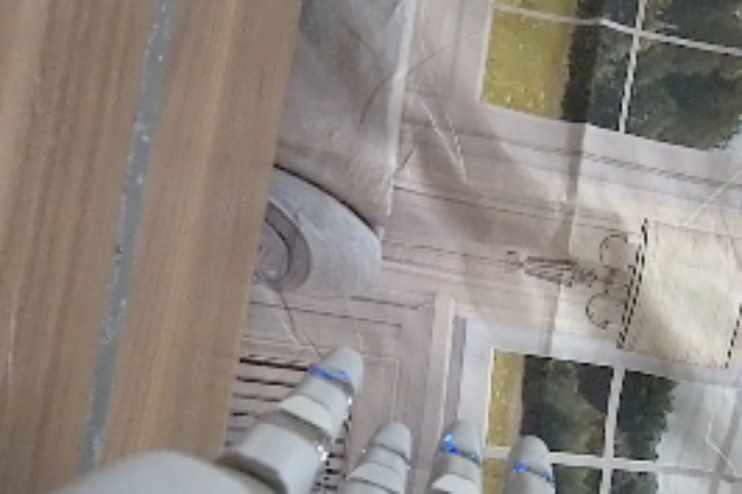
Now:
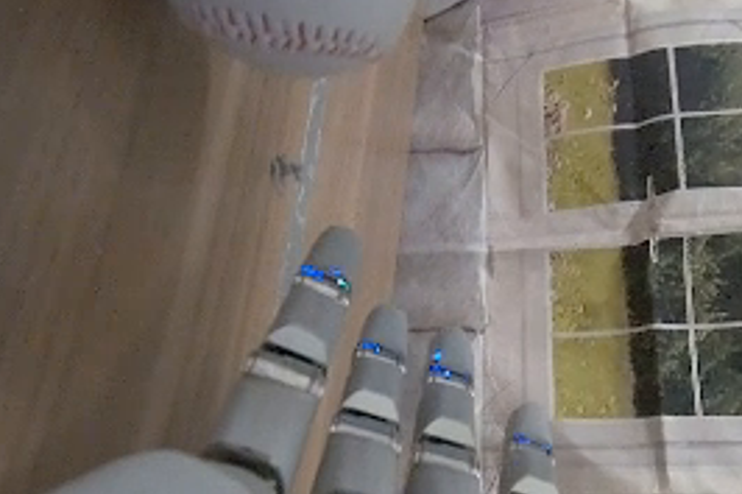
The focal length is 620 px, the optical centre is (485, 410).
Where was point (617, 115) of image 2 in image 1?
out of view
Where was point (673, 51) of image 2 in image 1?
out of view
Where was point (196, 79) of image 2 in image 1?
out of view
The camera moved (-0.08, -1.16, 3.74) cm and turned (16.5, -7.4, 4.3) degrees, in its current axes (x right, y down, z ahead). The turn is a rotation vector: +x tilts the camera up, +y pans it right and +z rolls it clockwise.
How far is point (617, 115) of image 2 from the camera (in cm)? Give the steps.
Same point in image 1: out of view, so can't triangulate
Estimated depth ≈ 54.6 cm
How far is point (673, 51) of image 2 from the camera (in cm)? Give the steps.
Same point in image 1: out of view, so can't triangulate
Estimated depth ≈ 54.9 cm
